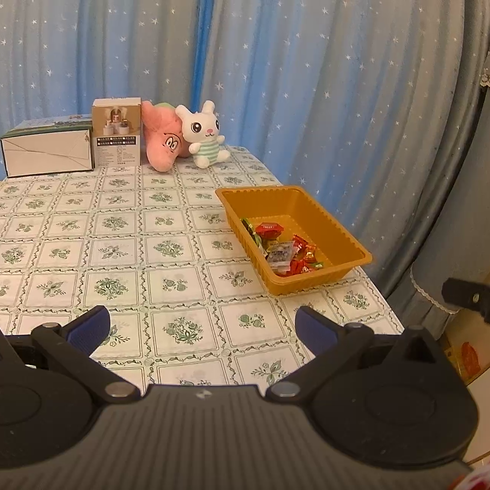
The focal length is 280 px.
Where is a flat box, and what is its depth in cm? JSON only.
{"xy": [47, 146], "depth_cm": 66.4}
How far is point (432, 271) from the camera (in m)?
0.982
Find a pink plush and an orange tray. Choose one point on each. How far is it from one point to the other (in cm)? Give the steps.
Pink plush: pixel (163, 138), depth ≈ 76.3 cm
Orange tray: pixel (320, 216), depth ≈ 56.1 cm
Gap in the image plane ≈ 43.2 cm
Depth gap = 76.3 − 56.1 = 20.2 cm
Total distance = √(gap in the image plane² + depth gap²) = √(43.2² + 20.2²) = 47.7 cm
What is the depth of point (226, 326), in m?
0.394
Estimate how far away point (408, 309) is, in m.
1.100
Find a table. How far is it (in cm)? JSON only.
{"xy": [58, 227], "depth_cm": 53.3}
